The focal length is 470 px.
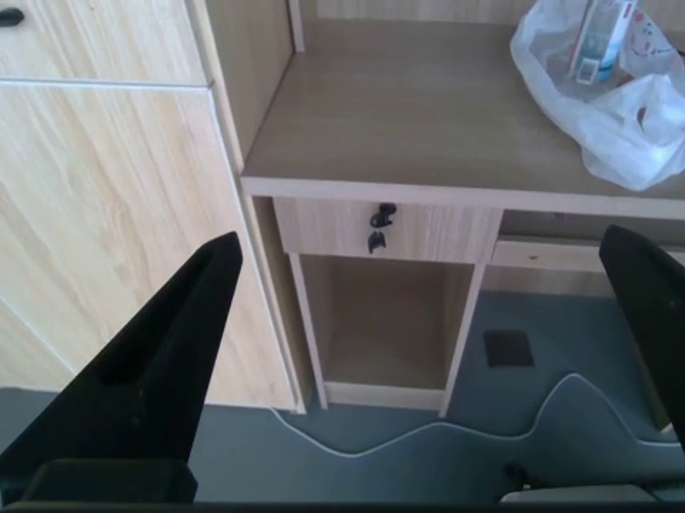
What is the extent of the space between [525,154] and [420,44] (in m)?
0.315

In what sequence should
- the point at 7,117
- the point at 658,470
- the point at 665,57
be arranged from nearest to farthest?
1. the point at 7,117
2. the point at 665,57
3. the point at 658,470

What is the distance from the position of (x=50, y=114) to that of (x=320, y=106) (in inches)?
12.55

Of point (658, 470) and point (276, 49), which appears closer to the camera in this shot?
point (276, 49)

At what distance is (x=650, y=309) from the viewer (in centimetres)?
10.3

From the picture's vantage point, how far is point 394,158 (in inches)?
22.96

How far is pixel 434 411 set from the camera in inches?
41.48

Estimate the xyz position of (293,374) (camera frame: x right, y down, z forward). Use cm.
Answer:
(-9.5, 22.9, 91.1)

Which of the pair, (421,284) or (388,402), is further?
(421,284)

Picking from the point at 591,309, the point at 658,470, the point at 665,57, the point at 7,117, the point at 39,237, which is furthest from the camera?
the point at 591,309

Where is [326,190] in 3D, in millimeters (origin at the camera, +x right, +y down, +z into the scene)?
(-20, -77, 563)

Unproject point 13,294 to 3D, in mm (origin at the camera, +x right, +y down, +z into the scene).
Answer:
(-527, 62, 788)

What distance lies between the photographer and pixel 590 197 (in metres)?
0.528

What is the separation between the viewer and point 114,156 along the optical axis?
56.2 cm

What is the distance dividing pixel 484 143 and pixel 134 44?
0.407 meters

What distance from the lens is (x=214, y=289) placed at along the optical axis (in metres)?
0.114

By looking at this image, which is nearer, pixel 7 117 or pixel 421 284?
pixel 7 117

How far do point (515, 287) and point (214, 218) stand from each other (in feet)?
2.955

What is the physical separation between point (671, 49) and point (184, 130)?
0.629 metres

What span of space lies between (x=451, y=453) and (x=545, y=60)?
30.92 inches

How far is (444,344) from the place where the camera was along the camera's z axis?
1.020 m

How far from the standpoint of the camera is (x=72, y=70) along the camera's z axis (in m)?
0.492

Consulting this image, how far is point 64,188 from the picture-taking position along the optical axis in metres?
0.608
